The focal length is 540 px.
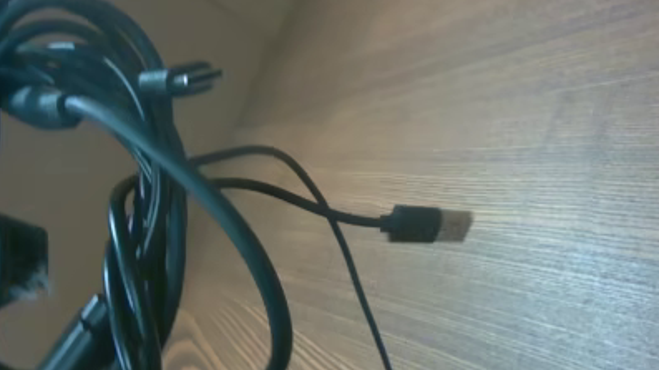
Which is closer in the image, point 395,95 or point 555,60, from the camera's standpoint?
point 555,60

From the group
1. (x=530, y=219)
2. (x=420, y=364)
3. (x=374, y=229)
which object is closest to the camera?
(x=530, y=219)

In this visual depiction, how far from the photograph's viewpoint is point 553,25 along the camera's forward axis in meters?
0.38

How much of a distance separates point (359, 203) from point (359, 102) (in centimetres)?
13.5

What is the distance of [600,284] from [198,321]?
0.52 m

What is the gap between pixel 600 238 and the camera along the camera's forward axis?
0.28m

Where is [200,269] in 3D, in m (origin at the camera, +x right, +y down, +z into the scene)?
(-0.174, 0.115, 0.745)

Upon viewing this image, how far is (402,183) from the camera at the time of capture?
444 millimetres

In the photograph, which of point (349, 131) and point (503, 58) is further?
point (349, 131)

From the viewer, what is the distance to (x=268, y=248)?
0.60 m

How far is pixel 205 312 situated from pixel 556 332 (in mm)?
489

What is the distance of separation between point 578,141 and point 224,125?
2.115ft

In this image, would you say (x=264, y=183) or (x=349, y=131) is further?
(x=264, y=183)

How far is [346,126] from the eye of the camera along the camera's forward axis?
0.57 meters

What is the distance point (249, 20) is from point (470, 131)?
58.6cm

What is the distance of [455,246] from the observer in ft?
1.19

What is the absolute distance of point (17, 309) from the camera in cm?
75.1

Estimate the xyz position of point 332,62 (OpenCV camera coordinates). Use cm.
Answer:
(0.6, -15.2, 67.5)

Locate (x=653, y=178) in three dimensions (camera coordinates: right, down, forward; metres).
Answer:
(0.167, -0.004, 0.264)

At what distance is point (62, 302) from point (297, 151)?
0.41m

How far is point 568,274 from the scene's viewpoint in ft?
0.92

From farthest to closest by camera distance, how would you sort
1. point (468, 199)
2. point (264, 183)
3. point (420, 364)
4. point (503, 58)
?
point (264, 183) → point (503, 58) → point (468, 199) → point (420, 364)

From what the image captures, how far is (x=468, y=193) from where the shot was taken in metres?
0.37
